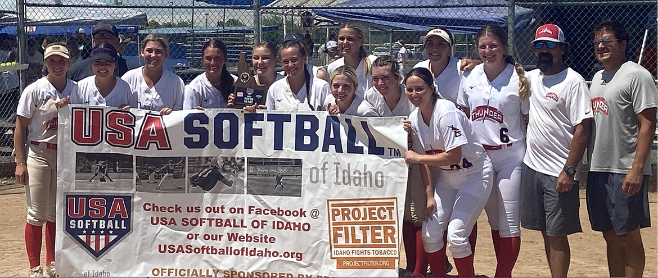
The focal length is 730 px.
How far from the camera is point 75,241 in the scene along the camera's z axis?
16.3ft

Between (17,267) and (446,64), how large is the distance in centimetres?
367

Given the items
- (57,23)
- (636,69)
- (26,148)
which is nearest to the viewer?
(636,69)

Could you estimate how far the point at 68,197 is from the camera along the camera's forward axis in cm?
498

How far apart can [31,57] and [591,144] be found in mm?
8408

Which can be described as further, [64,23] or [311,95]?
[64,23]

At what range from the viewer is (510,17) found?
8.20m

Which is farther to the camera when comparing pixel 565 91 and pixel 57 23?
pixel 57 23

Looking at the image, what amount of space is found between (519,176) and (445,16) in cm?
948

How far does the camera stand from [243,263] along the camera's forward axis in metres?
4.91

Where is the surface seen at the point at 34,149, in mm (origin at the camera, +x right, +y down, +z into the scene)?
(-2085, 76, 5188)

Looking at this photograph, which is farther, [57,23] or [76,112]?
[57,23]

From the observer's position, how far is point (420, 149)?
4812 millimetres

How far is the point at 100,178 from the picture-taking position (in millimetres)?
5008

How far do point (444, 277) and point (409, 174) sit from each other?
739 mm

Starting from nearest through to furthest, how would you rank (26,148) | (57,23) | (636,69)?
(636,69), (26,148), (57,23)

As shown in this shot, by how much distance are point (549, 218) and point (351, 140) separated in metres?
1.37

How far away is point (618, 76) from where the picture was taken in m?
4.54

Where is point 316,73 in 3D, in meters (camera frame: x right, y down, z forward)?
(-0.09, -0.49, 5.43)

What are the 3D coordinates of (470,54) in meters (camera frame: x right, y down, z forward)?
(2.72, -1.63, 14.12)

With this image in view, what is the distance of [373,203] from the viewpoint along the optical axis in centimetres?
479

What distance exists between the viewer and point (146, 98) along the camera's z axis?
516 cm

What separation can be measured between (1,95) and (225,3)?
3591 mm
